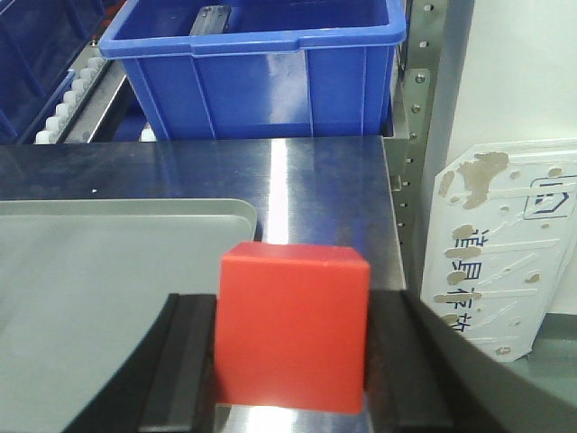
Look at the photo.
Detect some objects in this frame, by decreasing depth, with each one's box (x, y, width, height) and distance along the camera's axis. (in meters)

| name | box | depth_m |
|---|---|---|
| gray metal object | [396, 0, 78, 290] | 0.904 |
| gray metal object | [189, 5, 43, 31] | 0.761 |
| blue plastic bin | [0, 0, 105, 143] | 0.736 |
| gray metal object | [59, 61, 74, 82] | 0.698 |
| gray metal object | [393, 0, 58, 269] | 0.649 |
| gray metal object | [383, 81, 27, 109] | 0.595 |
| blue plastic bin | [100, 0, 306, 140] | 0.527 |
| gray metal object | [0, 137, 405, 296] | 0.503 |
| gray tray | [0, 199, 256, 234] | 0.416 |

